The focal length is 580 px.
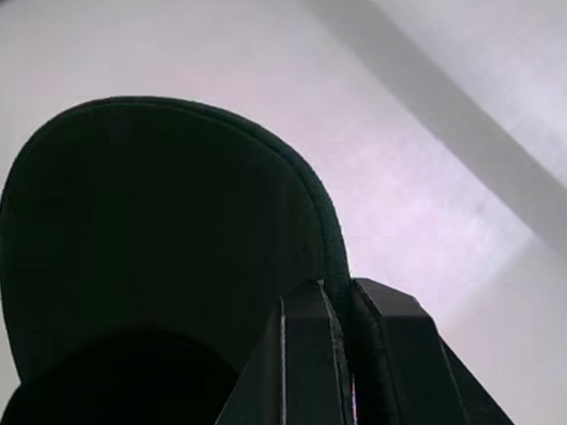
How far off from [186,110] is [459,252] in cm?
64.2

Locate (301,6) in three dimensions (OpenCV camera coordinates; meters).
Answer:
(0.024, -0.296, 0.863)

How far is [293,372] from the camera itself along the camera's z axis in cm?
6.9

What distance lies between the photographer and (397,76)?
820 mm

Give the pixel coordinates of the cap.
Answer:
(147, 245)

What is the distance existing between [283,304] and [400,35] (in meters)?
0.826

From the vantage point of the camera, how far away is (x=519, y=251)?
729mm

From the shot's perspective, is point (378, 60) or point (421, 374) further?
point (378, 60)

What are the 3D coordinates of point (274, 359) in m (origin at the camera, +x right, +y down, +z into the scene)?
(-0.001, 0.019, 0.073)

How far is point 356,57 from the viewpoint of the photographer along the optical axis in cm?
83.1

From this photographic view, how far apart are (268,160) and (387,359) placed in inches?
2.09

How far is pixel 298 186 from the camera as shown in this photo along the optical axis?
0.106 meters

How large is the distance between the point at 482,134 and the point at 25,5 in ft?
2.200

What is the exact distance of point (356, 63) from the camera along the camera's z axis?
826mm

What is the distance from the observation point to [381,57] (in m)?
0.833

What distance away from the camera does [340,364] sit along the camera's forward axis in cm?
7.1
